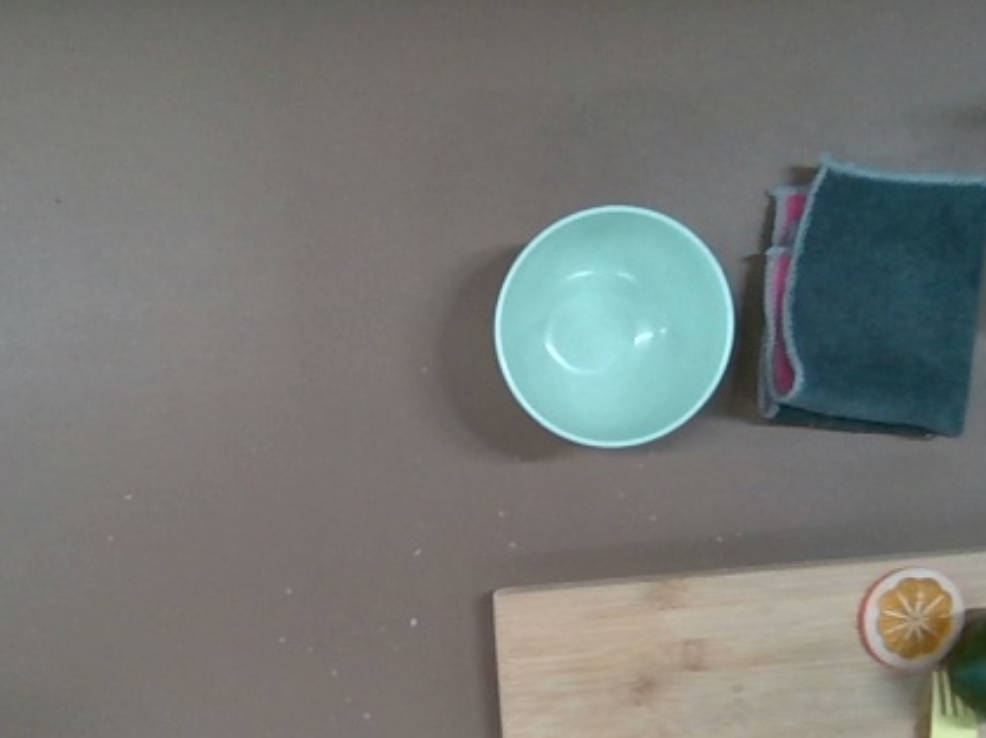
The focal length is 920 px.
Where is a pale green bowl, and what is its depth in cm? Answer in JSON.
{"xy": [614, 307], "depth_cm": 49.5}
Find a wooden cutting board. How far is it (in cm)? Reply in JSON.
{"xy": [718, 701], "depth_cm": 52.1}
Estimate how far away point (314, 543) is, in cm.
52.8
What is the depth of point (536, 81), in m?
0.498
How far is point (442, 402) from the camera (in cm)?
51.8
